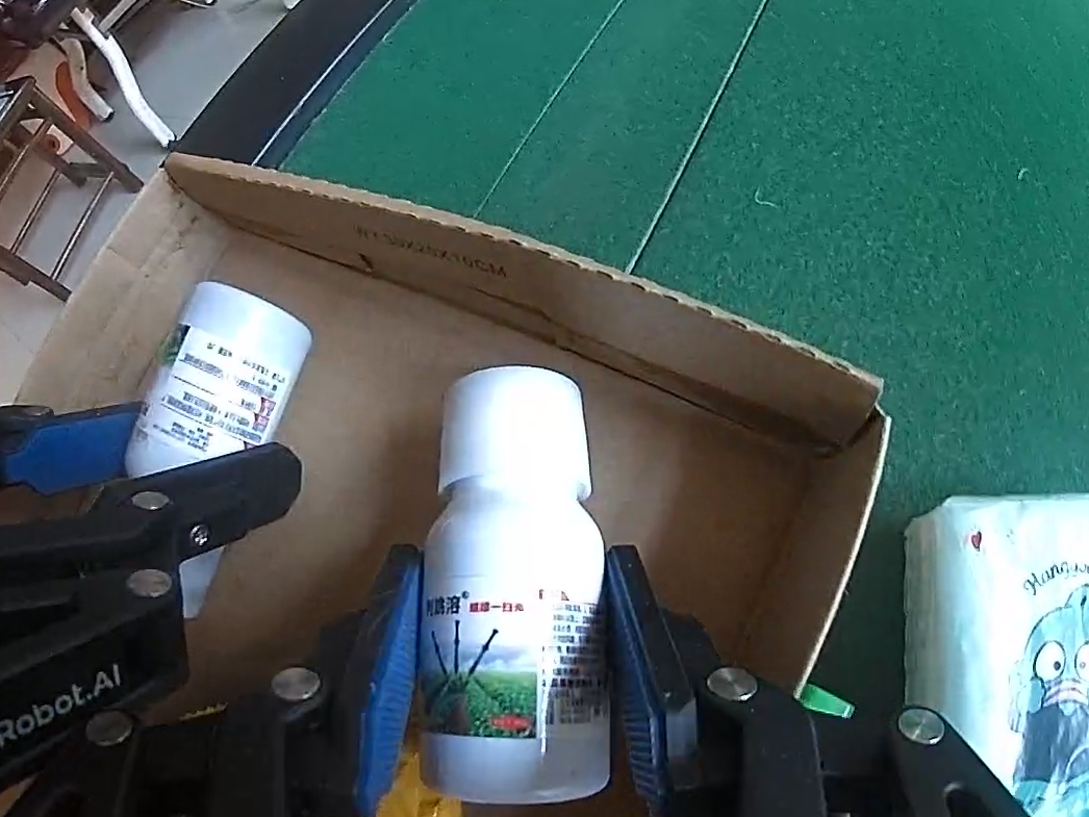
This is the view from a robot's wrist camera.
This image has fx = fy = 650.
To shift a zoomed-in viewing window from the clean bottle located at [515, 629] over to the tissue pack, would the window move left or right? Answer in JSON.
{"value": "right"}
If a divider is placed between the clean bottle located at [515, 629] and the tissue pack, on which side of it in the image does the clean bottle located at [515, 629] end up, left or right? Answer in JSON.
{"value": "left"}
